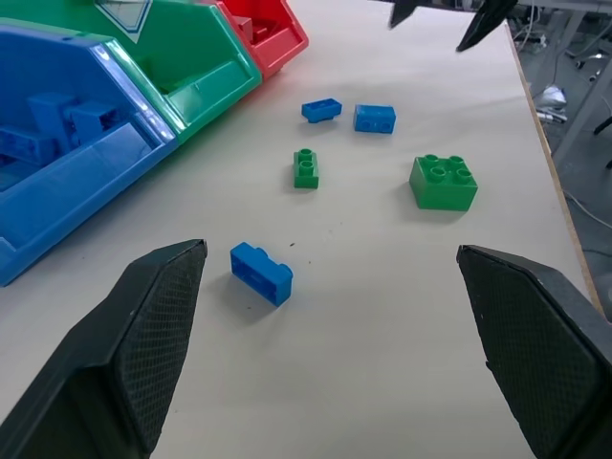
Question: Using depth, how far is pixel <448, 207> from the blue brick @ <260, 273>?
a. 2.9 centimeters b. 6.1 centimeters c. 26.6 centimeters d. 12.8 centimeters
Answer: d

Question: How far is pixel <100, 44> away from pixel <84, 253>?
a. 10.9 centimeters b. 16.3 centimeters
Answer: a

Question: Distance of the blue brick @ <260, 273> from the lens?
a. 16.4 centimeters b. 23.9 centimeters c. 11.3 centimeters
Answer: a

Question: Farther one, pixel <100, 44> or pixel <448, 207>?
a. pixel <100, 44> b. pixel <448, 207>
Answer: b

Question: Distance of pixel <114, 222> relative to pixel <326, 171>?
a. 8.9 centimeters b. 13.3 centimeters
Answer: b

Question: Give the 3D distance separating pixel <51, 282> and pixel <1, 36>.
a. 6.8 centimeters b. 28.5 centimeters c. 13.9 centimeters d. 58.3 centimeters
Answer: c

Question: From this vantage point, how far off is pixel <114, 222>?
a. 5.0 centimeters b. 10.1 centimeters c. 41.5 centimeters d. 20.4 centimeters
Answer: d

